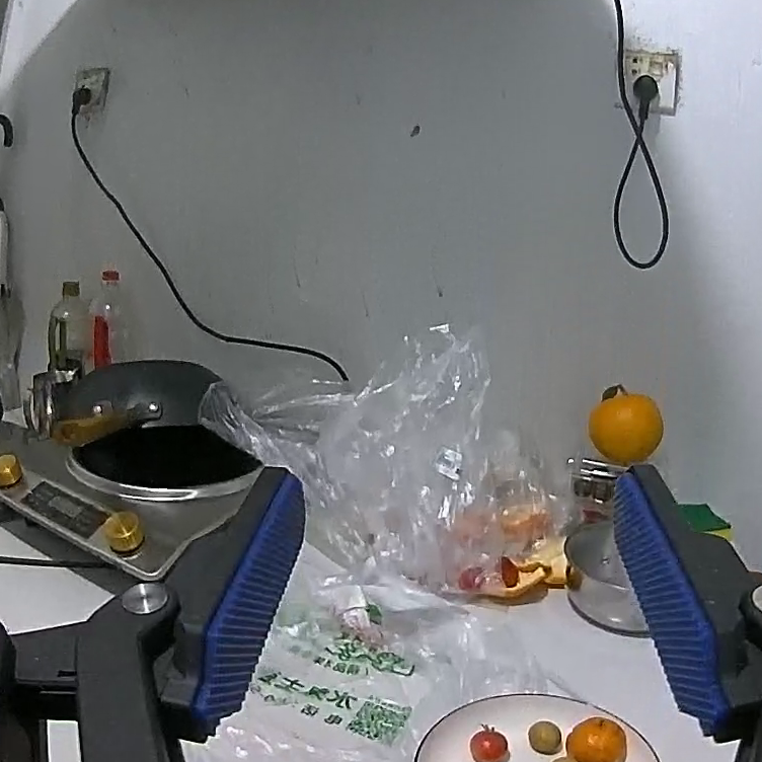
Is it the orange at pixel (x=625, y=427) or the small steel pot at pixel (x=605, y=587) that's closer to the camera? small steel pot
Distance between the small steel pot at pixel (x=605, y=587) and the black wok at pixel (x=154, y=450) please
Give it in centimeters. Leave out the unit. 53.3
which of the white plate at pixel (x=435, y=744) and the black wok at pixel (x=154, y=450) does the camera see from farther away black wok
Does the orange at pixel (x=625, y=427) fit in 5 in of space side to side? yep
